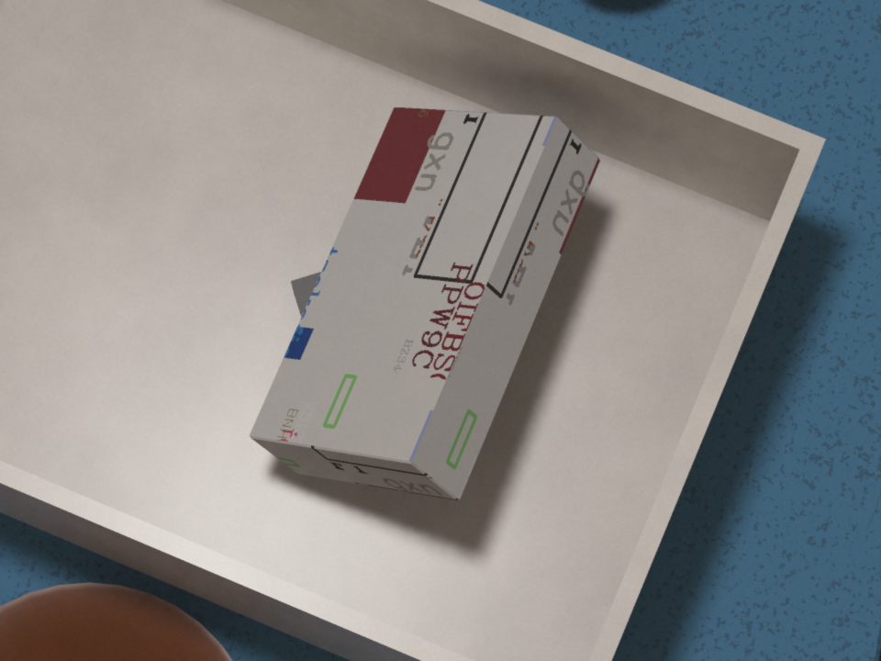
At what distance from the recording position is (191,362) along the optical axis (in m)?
1.343

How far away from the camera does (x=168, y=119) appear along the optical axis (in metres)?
1.368

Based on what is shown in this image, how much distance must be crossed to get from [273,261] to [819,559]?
274 millimetres

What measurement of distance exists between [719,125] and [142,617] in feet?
1.063

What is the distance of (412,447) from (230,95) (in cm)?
22.7

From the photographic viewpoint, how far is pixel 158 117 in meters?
1.368

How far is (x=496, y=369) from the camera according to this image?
1255mm

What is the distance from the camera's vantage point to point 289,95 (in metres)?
1.370

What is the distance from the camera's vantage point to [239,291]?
135.0 cm

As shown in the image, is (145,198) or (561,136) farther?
(145,198)

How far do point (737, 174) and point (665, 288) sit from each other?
2.70 inches

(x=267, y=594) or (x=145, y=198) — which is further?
(x=145, y=198)

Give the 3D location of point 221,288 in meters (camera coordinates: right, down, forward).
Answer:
(-0.097, -0.019, 1.351)

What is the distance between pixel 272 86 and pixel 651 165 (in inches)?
6.87

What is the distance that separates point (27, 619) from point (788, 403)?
0.345 m

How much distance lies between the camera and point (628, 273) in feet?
4.431

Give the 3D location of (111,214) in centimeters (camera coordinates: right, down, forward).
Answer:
(-14.7, -5.2, 135.8)

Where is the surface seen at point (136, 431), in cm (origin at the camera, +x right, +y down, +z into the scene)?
(-13.4, 4.4, 133.7)

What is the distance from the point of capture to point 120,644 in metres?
1.310

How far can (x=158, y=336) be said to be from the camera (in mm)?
1346
